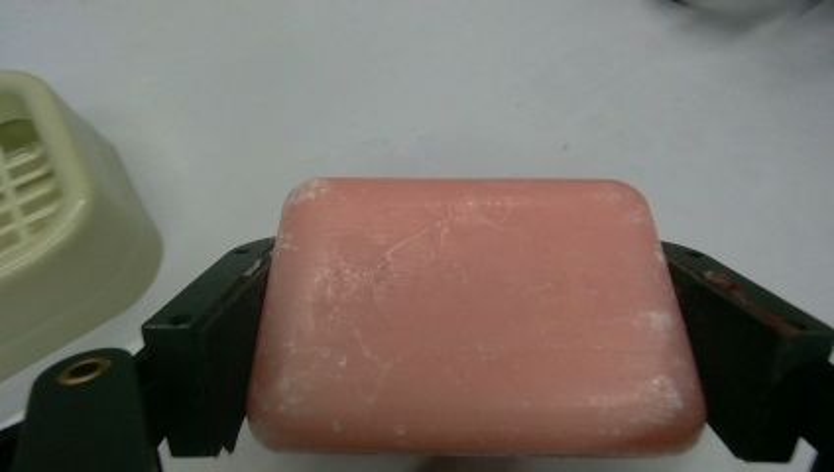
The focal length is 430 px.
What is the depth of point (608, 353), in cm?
6.8
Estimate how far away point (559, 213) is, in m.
0.08
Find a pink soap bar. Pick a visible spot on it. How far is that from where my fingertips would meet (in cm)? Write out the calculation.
Where the fingertips would meet: at (453, 264), depth ≈ 11.4 cm
Pink soap bar: at (473, 331), depth ≈ 7.0 cm
Ahead = object depth - fingertip depth = 7.0 - 11.4 = -4.4 cm
Right of the fingertips ≈ 0.0 cm
Down from the fingertips ≈ 0.8 cm
Total distance = sqrt(ahead^2 + right^2 + down^2) = sqrt((-4.4)^2 + 0.0^2 + 0.8^2) = 4.5 cm
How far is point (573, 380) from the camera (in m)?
0.07
